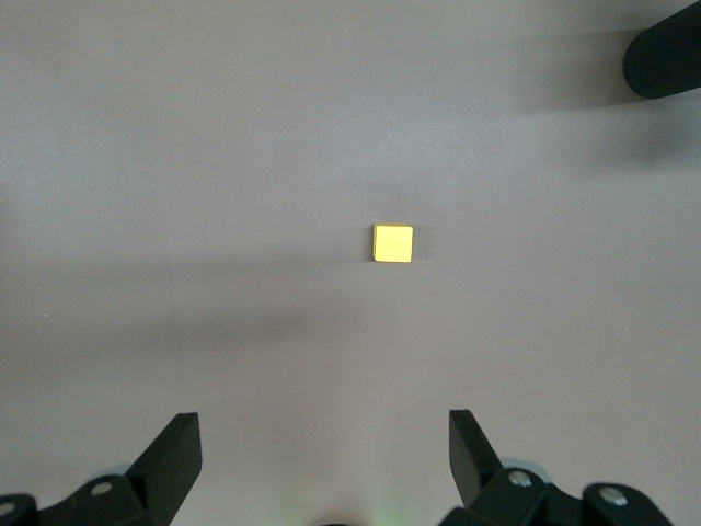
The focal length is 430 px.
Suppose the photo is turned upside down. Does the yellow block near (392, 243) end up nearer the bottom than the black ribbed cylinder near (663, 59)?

No.

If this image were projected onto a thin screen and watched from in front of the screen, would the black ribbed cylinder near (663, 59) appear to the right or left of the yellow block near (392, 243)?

Right.

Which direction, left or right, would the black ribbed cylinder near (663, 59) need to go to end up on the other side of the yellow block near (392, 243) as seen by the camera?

Left.

